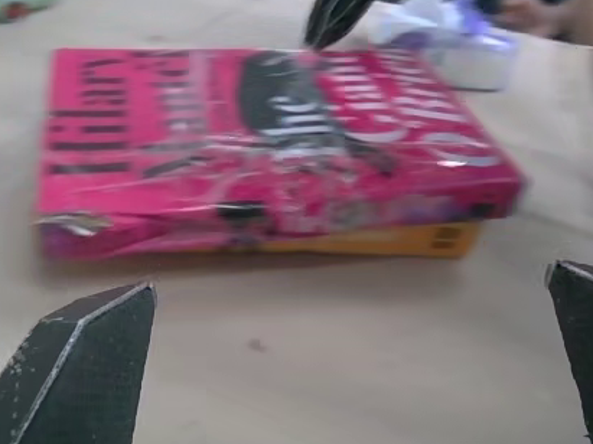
The point at x=110, y=379 lies at roughly 0.078 metres from the camera.
The book at x=271, y=134 has a depth from the camera of 0.294 metres.
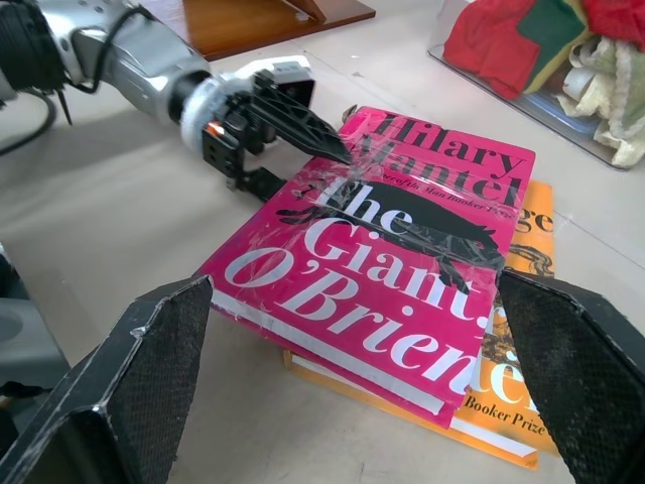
The orange-yellow book at x=503, y=404 lies at roughly 0.224 metres from the camera.
The point at x=313, y=376 has a depth from the camera of 0.247 metres.
